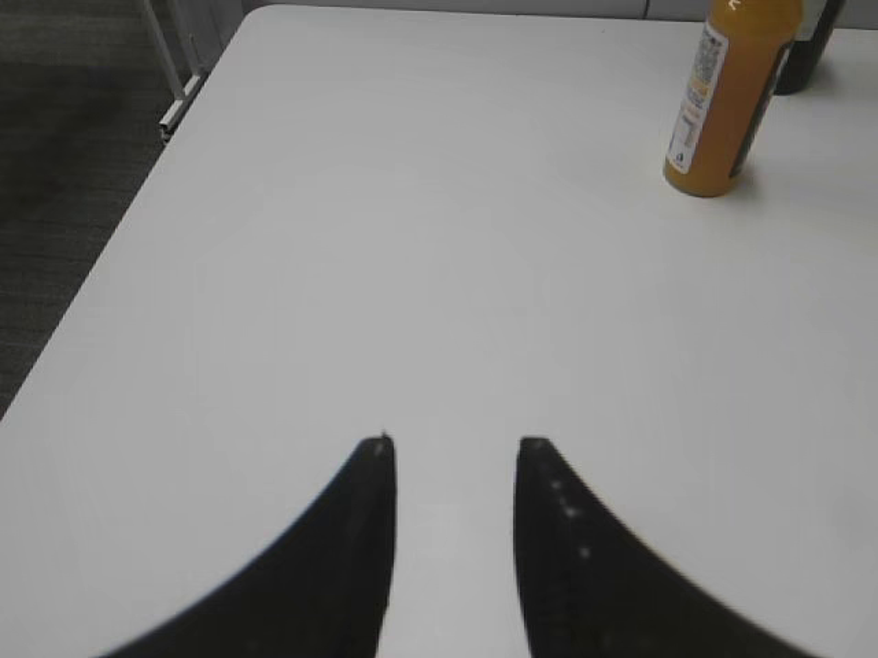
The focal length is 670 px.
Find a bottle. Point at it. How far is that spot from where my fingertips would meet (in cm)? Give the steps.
Where the fingertips would meet: at (455, 491), depth: about 12.0 cm
Bottle: at (748, 34), depth: about 40.5 cm
Forward = object depth - fingertip depth = 40.5 - 12.0 = 28.5 cm
Right of the fingertips: about 18.0 cm
Down from the fingertips: about -19.7 cm
Straight-line distance = sqrt(forward^2 + right^2 + down^2) = sqrt(28.5^2 + 18.0^2 + (-19.7)^2) = 39.0 cm
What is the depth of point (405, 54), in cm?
63.9
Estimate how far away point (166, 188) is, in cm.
53.6
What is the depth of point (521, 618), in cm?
32.0
